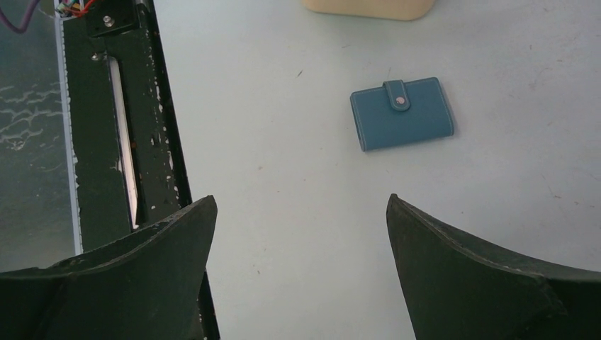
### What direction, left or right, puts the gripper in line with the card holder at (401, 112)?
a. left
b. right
b. right

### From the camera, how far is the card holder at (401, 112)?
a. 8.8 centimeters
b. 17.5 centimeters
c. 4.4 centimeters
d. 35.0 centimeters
d. 35.0 centimeters

